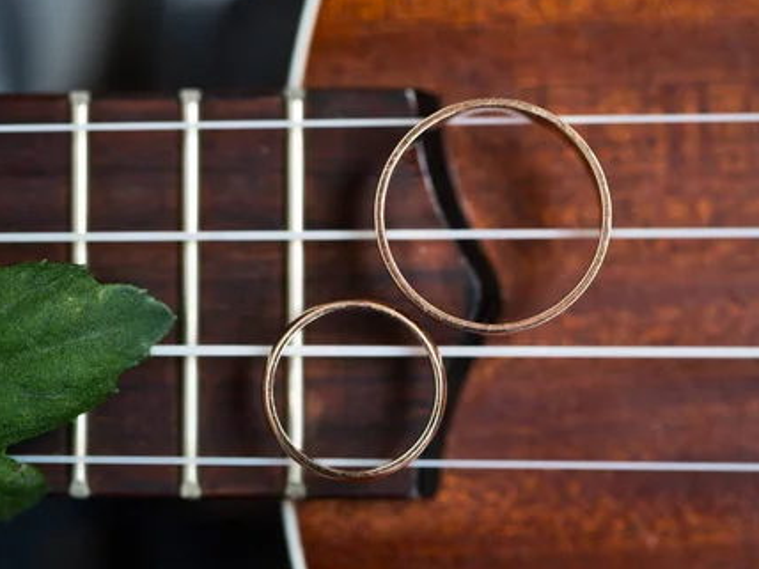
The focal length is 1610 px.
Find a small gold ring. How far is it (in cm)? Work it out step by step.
Pixel: (531, 114)
Edge pixels: (375, 227), (609, 201)
Size in the image = sqrt((609 - 375)^2 + (227 - 201)^2) = 235 px
Physical size ≈ 2.3 cm
Depth = focal length * physical size / size in the image = 1610 * 2.3 / 235 = 15.8 cm
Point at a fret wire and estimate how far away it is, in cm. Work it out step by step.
Pixel: (188, 289)
Edge pixels: (188, 495), (192, 91)
Size in the image = sqrt((192 - 188)^2 + (495 - 91)^2) = 404 px
Physical size ≈ 4.3 cm
Depth = focal length * physical size / size in the image = 1610 * 4.3 / 404 = 17.1 cm
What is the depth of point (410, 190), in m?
0.17
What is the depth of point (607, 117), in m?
0.17
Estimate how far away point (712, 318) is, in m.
0.17
